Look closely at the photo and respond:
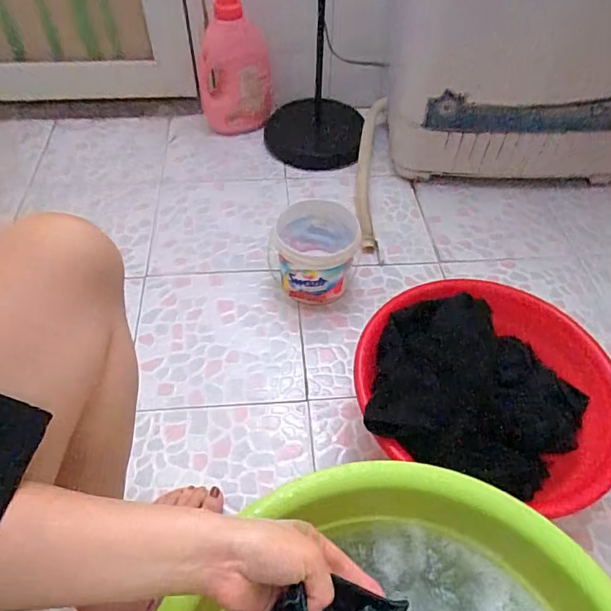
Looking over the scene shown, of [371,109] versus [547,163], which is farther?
[371,109]

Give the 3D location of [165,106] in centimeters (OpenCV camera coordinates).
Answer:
(-33.7, -48.1, 122.5)

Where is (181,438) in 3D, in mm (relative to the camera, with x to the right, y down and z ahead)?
(-191, 204, 772)

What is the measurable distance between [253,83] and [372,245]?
19.29 inches

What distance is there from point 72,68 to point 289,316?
0.727 meters

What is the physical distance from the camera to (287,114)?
48.43 inches

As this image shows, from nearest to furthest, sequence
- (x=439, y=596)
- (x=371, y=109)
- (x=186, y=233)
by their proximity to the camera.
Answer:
1. (x=439, y=596)
2. (x=186, y=233)
3. (x=371, y=109)

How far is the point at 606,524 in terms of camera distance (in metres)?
0.713

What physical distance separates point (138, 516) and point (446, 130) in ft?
3.177

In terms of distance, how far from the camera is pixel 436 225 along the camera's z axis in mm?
1144

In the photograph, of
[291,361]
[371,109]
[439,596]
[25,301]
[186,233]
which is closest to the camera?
[25,301]

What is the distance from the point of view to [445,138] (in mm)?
1067

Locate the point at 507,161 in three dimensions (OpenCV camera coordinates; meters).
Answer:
(0.440, -0.314, 1.093)

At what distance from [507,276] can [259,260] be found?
48.9 cm

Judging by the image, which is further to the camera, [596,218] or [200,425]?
[596,218]

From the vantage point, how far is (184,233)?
3.389 feet

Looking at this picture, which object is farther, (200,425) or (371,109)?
(371,109)

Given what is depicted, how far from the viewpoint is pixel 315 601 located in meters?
0.363

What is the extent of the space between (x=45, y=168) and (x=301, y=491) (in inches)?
34.42

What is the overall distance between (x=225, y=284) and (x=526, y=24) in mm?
702

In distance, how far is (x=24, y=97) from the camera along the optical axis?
115.7 centimetres

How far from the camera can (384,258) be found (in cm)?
101.3

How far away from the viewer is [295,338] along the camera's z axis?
89.9cm
